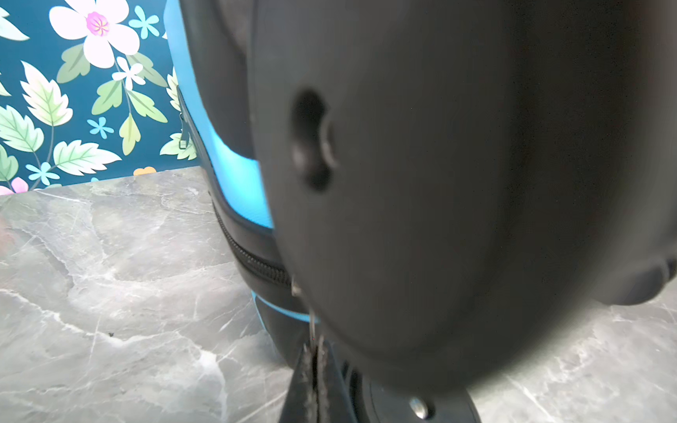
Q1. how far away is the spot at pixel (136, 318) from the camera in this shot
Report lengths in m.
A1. Approximately 0.195 metres

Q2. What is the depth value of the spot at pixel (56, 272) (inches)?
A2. Approximately 8.9 inches

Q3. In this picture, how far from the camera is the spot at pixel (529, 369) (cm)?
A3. Approximately 18.9 centimetres

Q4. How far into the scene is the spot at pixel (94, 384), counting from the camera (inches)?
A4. Approximately 6.2 inches

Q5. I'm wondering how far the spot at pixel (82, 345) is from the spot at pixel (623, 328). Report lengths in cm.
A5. Approximately 40.3 centimetres

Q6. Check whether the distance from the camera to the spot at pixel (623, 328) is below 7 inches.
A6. No

